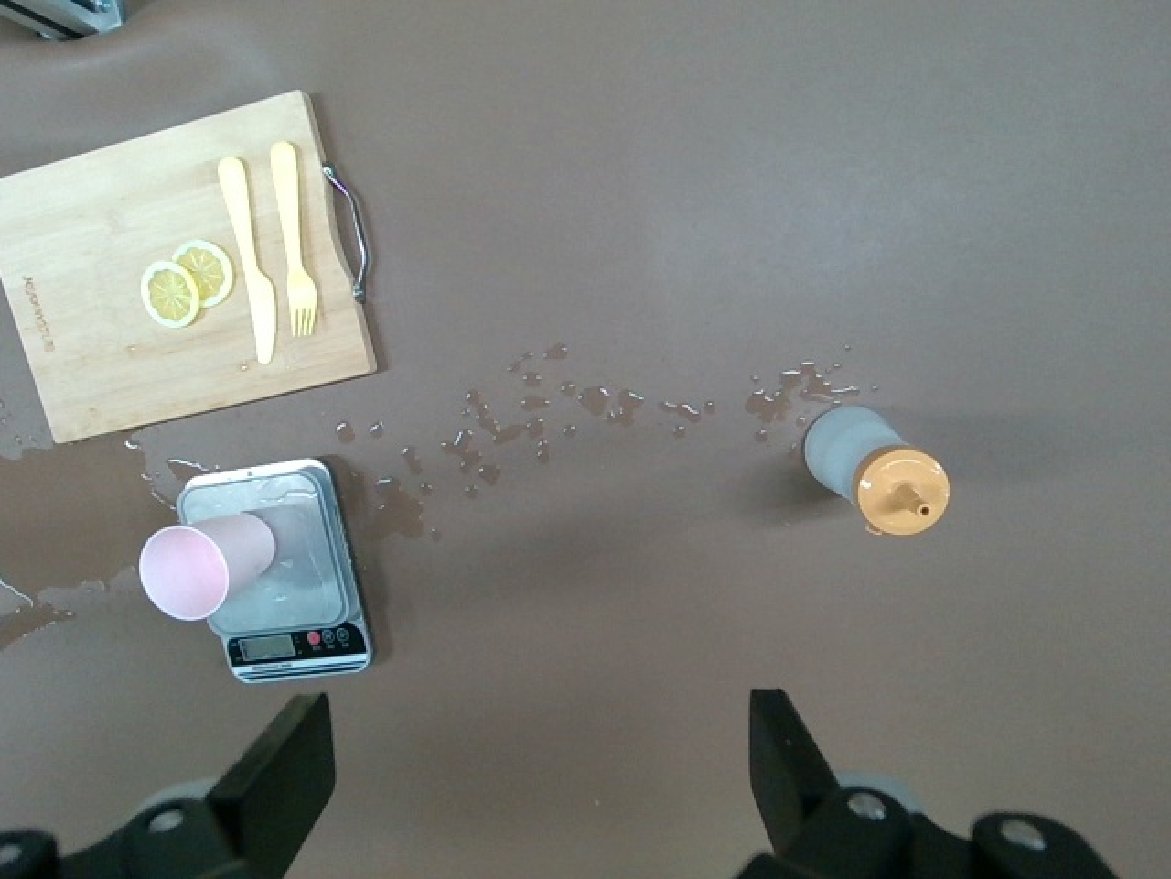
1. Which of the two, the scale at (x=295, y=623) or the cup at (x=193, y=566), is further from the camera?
scale
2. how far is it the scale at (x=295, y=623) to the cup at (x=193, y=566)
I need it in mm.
124
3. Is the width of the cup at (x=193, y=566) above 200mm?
no
